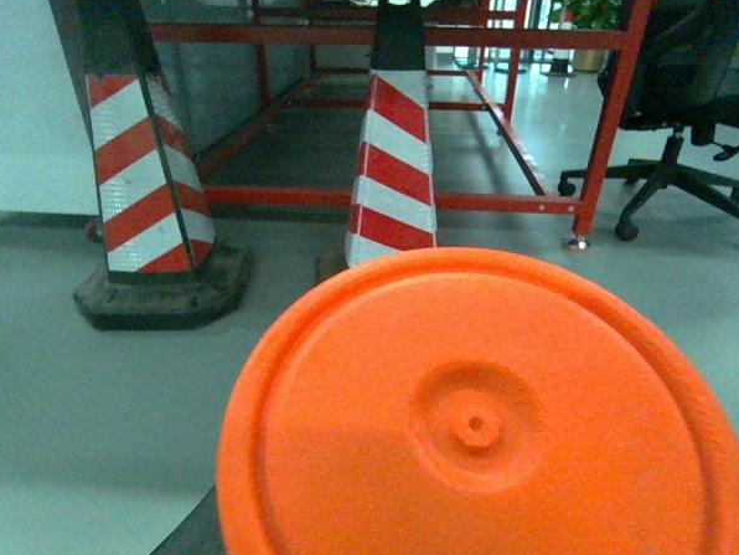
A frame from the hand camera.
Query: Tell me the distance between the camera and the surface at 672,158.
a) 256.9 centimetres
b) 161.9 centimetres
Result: b) 161.9 centimetres
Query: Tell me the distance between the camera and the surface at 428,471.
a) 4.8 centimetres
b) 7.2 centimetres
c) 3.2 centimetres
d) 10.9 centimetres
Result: b) 7.2 centimetres
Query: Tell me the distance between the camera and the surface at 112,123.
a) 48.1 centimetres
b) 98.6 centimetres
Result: b) 98.6 centimetres
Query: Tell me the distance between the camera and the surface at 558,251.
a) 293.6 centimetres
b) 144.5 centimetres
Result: b) 144.5 centimetres
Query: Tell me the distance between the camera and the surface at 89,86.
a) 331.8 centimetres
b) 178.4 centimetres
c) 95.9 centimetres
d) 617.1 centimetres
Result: c) 95.9 centimetres
